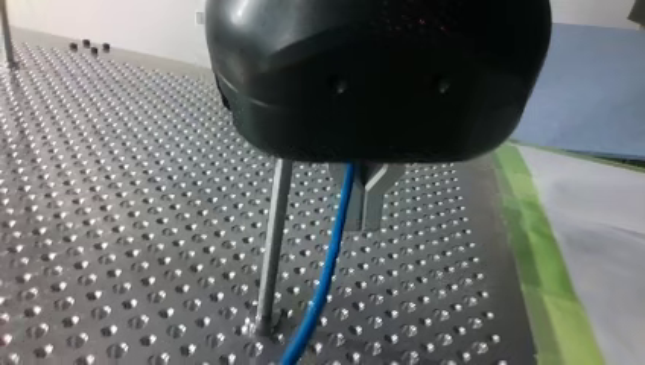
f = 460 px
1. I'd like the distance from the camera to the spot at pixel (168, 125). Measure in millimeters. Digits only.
459
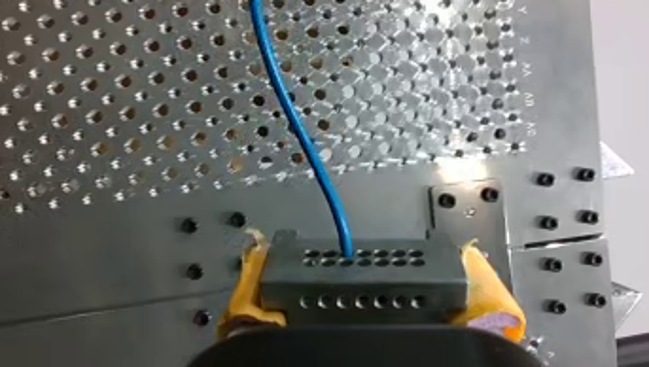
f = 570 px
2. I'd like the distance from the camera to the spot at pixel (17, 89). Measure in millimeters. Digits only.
360
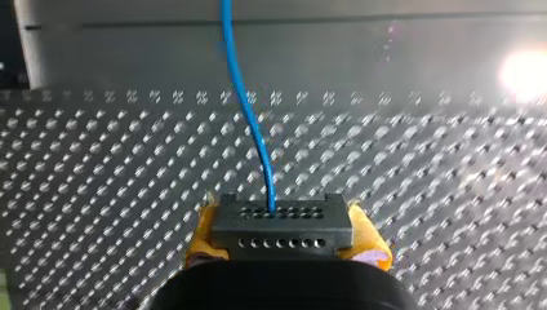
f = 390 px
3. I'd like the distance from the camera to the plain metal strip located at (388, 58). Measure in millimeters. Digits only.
271
